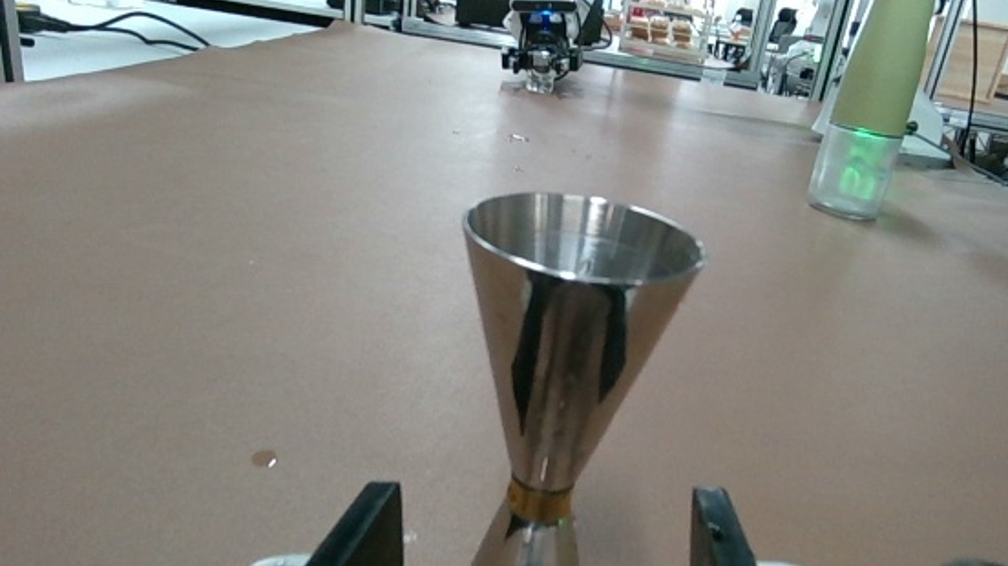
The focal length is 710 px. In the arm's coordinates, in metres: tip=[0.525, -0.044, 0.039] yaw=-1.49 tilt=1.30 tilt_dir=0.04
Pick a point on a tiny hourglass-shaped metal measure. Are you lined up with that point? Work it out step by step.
Tiny hourglass-shaped metal measure: at (581, 280)
Going straight down, the gripper lands at: (545, 538)
Error right in the image ~ -0.002 m
Error up in the image ~ -0.021 m (as if seen from straight overhead; perspective puts the point's pixel above the landing spot)
Image right, in the arm's axes = (cos(yaw), sin(yaw)) = (cos(-1.49), sin(-1.49)) = (0.081, -0.997)
Image up, in the arm's axes = (-sin(yaw), cos(yaw)) = (0.997, 0.081)
Move = error right * image right + error up * image up = -0.002 * (0.081, -0.997) + (-0.021) * (0.997, 0.081) = (-0.021, 0.000) m
New position = tip + move = (0.525, -0.044) + (-0.021, 0.000) = (0.504, -0.044) m
Distance to move = sqrt((-0.021)**2 + 0.000**2) = 0.021 m
Lined up (within 0.02 m)? 0.021 >= 0.02, so no
